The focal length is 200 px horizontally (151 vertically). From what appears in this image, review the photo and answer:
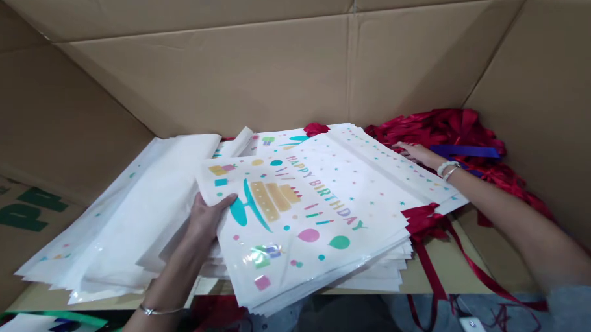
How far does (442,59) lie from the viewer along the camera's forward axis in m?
0.45

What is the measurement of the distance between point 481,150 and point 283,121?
1.909ft

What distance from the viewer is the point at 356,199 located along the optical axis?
45.9 centimetres

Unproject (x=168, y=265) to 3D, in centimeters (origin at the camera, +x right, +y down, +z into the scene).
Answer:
(-19.7, 20.5, 36.5)

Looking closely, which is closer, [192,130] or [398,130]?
[398,130]

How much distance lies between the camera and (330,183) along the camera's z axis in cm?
50.7

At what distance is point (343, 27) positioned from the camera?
1.367 ft

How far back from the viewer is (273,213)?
0.43 metres

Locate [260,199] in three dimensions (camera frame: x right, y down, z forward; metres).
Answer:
(-0.072, 0.092, 0.457)

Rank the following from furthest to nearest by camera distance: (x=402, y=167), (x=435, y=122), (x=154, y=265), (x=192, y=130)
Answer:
(x=192, y=130)
(x=435, y=122)
(x=402, y=167)
(x=154, y=265)

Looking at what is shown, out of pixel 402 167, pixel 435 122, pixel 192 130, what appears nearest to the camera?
pixel 402 167

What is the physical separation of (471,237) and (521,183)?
0.22m

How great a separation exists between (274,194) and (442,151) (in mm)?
460

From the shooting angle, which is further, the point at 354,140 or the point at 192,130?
the point at 192,130

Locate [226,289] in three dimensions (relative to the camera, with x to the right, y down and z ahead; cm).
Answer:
(-12.8, 30.7, 43.8)

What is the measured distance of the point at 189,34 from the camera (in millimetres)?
466

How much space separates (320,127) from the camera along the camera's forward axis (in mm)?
656

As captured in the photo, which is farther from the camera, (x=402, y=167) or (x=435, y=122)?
(x=435, y=122)

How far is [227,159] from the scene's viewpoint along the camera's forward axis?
581 mm

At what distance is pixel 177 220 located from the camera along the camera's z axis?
1.410ft

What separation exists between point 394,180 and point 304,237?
0.851 ft

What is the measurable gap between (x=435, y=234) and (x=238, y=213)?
390 mm

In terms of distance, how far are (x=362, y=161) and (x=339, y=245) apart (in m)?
0.26
